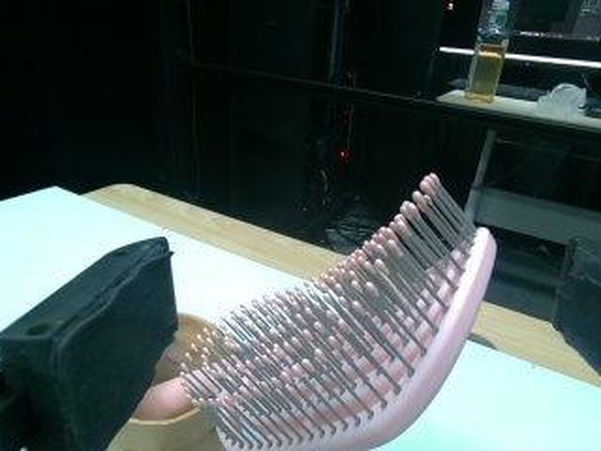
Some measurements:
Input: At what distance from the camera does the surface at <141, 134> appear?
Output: Roughly 140.6 cm from the viewpoint.
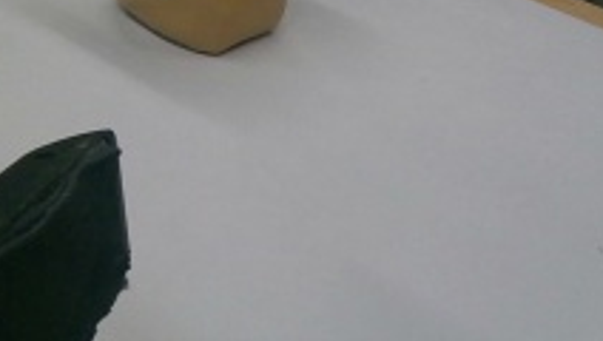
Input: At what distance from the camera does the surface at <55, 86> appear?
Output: Roughly 25.0 cm from the viewpoint.
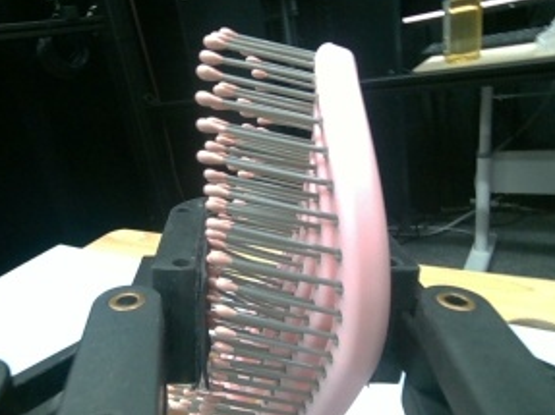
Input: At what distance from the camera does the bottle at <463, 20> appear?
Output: Roughly 104.3 cm from the viewpoint.
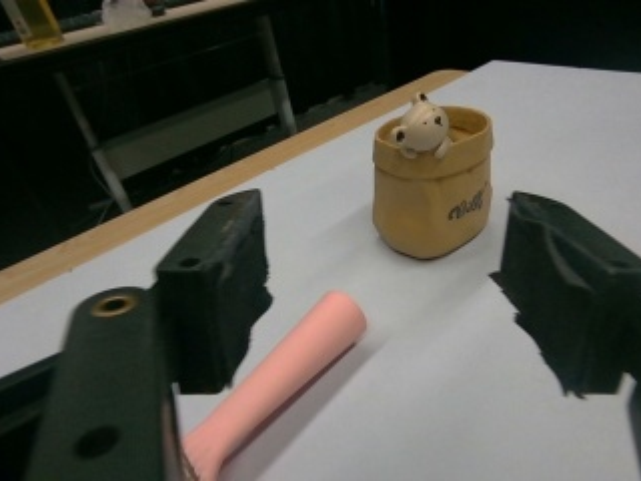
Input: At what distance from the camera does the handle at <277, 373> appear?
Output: Roughly 20.3 cm from the viewpoint.
